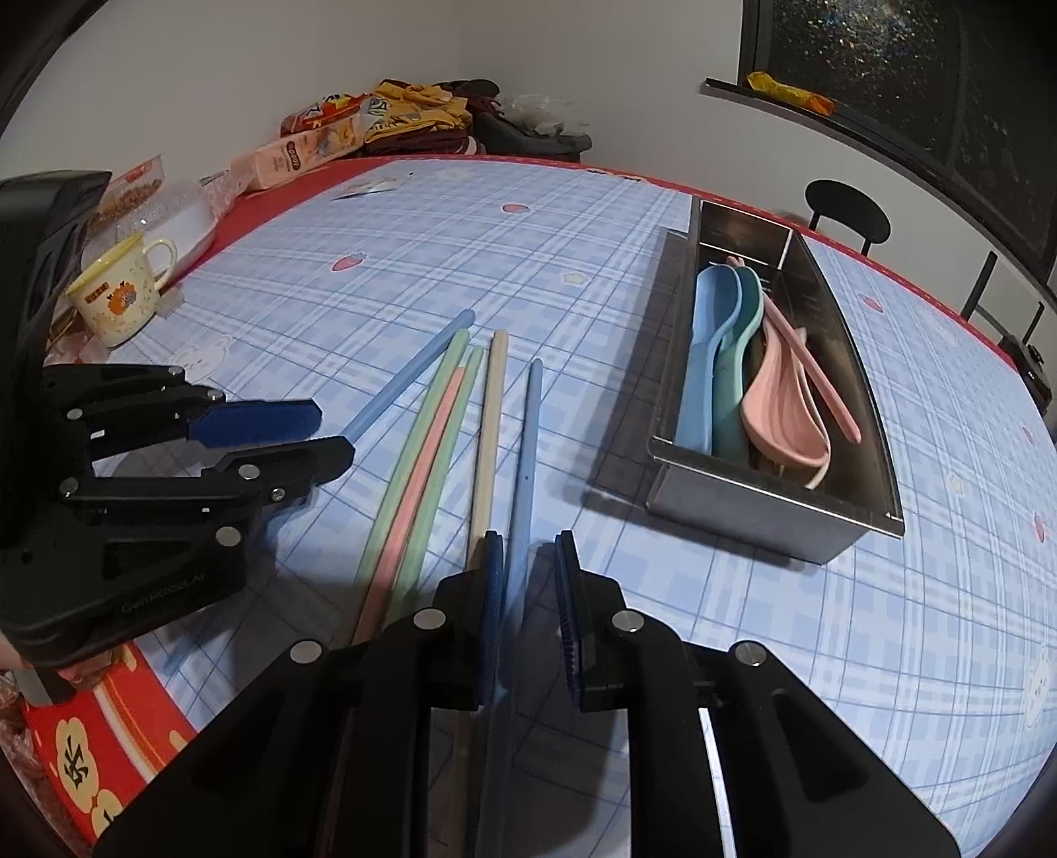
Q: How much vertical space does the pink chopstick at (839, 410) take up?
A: Around 5 centimetres.
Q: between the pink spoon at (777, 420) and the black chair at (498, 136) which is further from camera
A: The black chair.
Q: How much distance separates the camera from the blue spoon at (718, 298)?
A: Around 21 centimetres.
